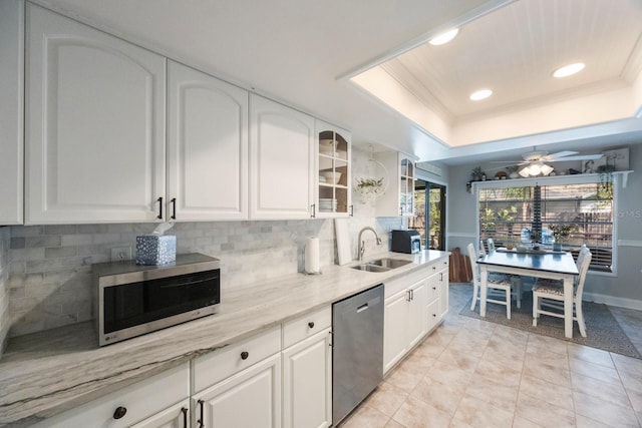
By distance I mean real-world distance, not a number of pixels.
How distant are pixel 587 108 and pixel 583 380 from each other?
7.82 feet

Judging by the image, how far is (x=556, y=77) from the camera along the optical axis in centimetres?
215

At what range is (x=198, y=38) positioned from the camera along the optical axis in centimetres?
119

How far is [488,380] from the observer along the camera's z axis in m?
2.29

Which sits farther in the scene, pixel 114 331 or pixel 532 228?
pixel 532 228

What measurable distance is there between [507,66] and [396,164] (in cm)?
143

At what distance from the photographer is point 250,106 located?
1641mm

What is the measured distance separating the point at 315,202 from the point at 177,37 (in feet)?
4.25

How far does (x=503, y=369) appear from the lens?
2.45 meters

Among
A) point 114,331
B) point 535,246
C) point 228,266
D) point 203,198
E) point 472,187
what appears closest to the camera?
point 114,331

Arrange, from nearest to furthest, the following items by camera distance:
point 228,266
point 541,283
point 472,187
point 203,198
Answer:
1. point 203,198
2. point 228,266
3. point 541,283
4. point 472,187

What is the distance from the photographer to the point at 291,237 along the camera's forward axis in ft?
7.55

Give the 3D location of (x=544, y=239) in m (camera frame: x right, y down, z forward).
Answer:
(3.93, 0.44, 4.60)

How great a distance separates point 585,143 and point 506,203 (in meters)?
1.51

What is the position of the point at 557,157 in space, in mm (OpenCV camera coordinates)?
(3011, -716, 3330)

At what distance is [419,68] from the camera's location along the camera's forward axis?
6.63ft

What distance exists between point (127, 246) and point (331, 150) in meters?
1.61

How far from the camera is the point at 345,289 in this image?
1.85 metres

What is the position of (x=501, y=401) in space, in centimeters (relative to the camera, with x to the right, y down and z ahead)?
(140, 146, 204)

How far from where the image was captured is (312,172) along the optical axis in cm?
204

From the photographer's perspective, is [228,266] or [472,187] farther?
[472,187]

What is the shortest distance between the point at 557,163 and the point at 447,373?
4.47 meters

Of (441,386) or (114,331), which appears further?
(441,386)
